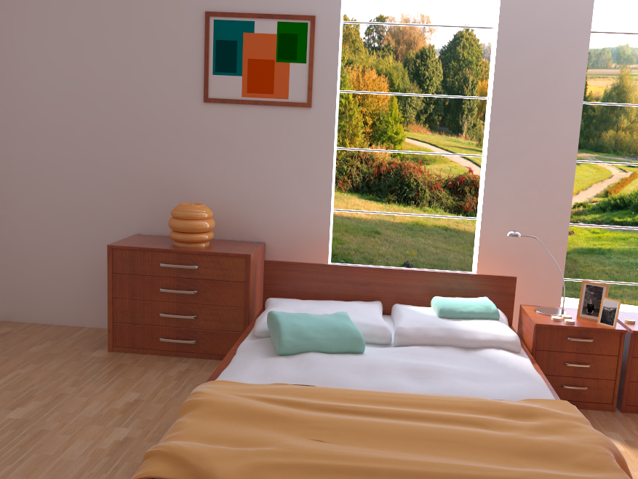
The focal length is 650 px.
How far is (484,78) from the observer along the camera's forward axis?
18.5ft

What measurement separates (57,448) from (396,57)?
14.1 ft

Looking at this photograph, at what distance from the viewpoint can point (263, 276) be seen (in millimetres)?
3721

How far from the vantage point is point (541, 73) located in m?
3.62

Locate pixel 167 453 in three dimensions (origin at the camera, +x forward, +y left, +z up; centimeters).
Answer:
(193, 45, -64)

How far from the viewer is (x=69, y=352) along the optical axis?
145 inches

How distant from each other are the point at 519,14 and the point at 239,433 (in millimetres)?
2779

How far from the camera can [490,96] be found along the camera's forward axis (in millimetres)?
3719

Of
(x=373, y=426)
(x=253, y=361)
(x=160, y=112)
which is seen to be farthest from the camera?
(x=160, y=112)

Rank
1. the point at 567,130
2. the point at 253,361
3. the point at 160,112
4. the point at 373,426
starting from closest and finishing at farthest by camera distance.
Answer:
the point at 373,426 → the point at 253,361 → the point at 567,130 → the point at 160,112

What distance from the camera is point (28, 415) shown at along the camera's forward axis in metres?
2.88

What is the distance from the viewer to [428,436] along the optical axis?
82.0 inches

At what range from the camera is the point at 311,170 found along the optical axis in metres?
3.85

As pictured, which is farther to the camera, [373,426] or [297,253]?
[297,253]

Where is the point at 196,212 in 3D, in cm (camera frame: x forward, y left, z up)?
(365, 69, 15)

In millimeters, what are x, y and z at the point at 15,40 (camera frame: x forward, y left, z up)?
(3927, 1816, 1192)

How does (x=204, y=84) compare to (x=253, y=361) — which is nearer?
(x=253, y=361)

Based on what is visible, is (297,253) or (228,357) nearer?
(228,357)

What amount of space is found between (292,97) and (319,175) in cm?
48

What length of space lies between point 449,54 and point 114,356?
3.81 metres

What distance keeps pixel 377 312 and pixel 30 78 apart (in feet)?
8.28

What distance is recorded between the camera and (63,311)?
4162mm

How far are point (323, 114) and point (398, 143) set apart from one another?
2.15m
